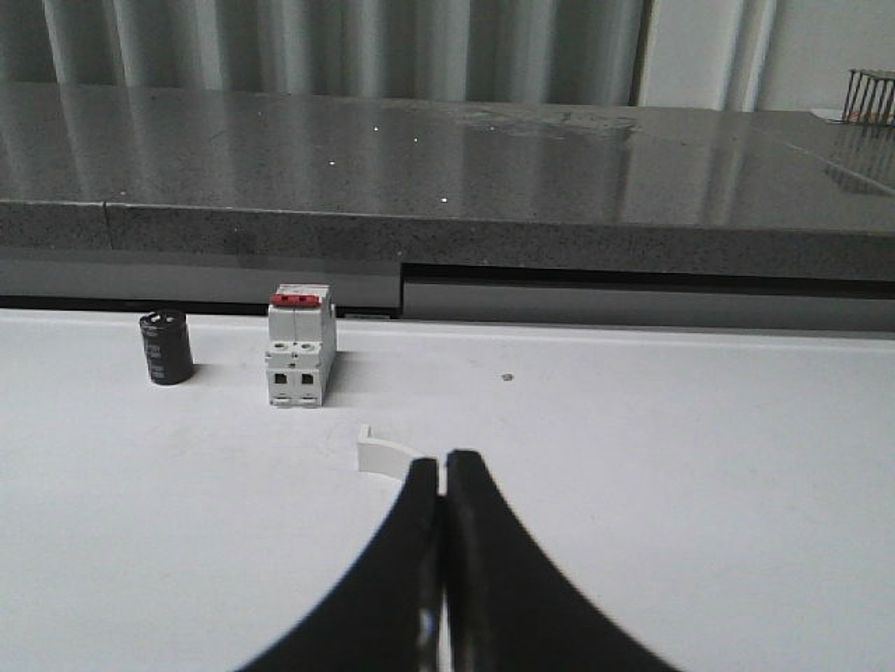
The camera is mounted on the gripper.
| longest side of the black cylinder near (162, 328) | 5.3 cm |
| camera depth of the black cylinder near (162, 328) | 47.1 cm |
